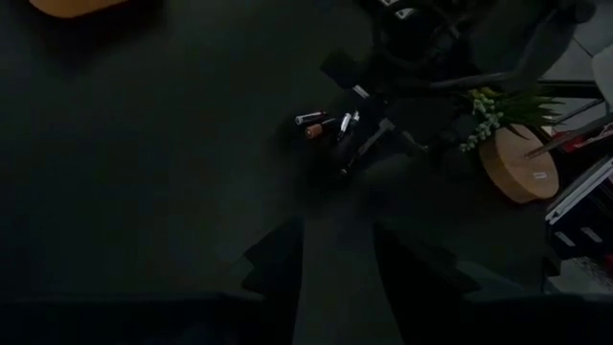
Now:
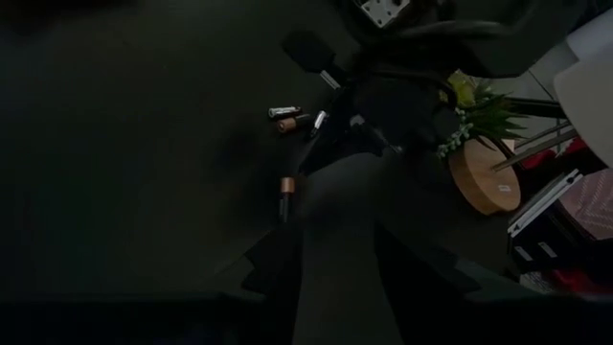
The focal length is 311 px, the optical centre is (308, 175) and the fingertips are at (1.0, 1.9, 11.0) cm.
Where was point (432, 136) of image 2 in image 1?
[452, 137]
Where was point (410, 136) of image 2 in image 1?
[434, 138]
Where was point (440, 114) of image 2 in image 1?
[459, 118]
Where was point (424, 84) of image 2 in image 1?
[446, 95]
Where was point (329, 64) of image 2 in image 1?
[362, 79]
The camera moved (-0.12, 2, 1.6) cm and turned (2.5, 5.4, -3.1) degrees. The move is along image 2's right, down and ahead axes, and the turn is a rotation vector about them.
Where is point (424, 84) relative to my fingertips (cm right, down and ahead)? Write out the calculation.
Same point in image 1: (446, 95)
Lens distortion: small
Corrected for the turn = (446, 95) rotated by (-2.5, -5.4, 3.1) degrees = (415, 118)
Disparity in y = 118 - 84 = 34 px
Pixels from centre = 118 - 175 = -57 px
Depth = (focal length * move down - pixels from centre * move ahead) / disparity = (311 * 2 - (-57) * 1.6) / 34 = (622 - (-91.2)) / 34 = 713.2 / 34 = 21.0 cm
Right of the camera = (x - centre x) * depth / focal length = (424 - 308) * 21.0 / 311 = 7.8 cm
Down from the camera = (y - centre y) * depth / focal length = (84 - 175) * 21.0 / 311 = -6.1 cm
From the fingertips = (right, down, depth) - fingertips = (7.8, -6.1, 21.0) - (1.0, 1.9, 11.0) = (6.8, -8.0, 10.0) cm
Between the fingers? no
